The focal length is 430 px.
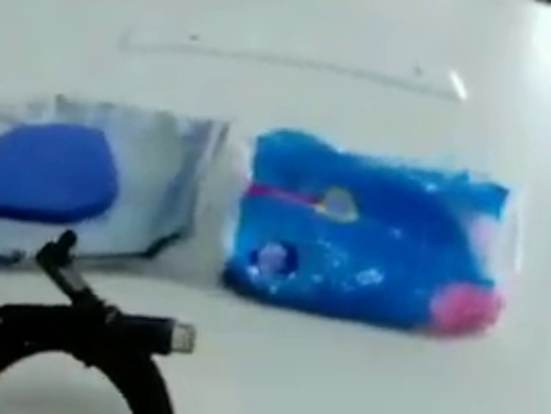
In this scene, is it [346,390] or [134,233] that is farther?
[134,233]

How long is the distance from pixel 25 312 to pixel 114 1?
439 millimetres

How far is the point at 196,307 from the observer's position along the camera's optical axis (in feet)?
0.59

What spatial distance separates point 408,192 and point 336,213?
1.45 inches

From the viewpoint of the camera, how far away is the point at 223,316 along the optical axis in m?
0.18

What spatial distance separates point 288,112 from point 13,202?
182 millimetres

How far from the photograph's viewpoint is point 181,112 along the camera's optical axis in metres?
0.28

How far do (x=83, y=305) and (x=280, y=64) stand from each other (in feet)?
0.86

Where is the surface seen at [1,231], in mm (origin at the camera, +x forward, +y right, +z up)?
(190, -139, -10)

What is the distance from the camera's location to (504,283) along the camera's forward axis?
0.21 metres

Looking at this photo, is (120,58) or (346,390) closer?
(346,390)

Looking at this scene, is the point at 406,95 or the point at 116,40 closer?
the point at 406,95

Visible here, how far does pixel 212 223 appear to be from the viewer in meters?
0.21

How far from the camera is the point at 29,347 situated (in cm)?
12.5

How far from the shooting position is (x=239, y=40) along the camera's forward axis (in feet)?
1.21

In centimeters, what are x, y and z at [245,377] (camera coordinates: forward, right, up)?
(15.9, -1.0, -6.6)

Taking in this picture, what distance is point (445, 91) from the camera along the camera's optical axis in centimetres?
34.1

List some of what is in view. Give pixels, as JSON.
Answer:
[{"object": "cable", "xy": [97, 334]}]
